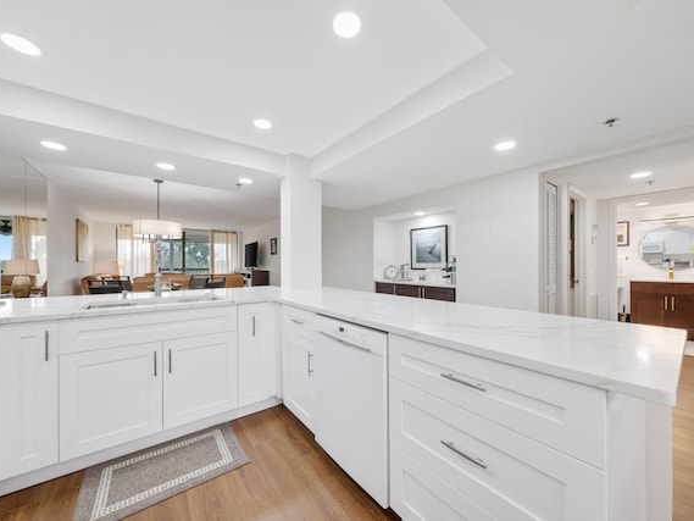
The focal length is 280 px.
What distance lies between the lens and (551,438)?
75cm

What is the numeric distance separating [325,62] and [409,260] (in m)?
4.00

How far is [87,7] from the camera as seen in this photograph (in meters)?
1.17

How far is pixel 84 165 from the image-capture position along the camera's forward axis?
241cm

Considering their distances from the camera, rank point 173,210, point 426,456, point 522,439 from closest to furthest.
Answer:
point 522,439
point 426,456
point 173,210

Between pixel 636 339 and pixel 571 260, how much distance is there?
3441 mm

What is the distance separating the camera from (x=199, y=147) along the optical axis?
2272 millimetres

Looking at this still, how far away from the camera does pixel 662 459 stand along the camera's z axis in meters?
0.91

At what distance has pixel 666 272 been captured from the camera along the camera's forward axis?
4.73 meters

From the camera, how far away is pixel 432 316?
1.41m

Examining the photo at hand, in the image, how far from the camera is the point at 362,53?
4.74ft

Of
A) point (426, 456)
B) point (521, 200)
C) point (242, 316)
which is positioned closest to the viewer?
point (426, 456)

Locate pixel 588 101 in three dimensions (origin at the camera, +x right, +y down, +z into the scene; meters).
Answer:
(1.34, -0.88, 1.59)

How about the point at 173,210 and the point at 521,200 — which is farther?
the point at 173,210

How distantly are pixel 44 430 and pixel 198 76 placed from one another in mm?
2047

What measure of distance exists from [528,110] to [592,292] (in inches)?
145

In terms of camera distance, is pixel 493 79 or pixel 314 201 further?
pixel 314 201

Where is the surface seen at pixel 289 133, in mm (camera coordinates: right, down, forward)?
(-482, -1048, 2322)

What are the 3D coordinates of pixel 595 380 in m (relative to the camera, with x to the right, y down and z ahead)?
(0.59, 0.28, 0.68)

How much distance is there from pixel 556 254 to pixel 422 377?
2.77 meters

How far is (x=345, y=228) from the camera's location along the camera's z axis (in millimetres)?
5458

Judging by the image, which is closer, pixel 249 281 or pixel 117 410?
pixel 117 410

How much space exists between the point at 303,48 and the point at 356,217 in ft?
12.7
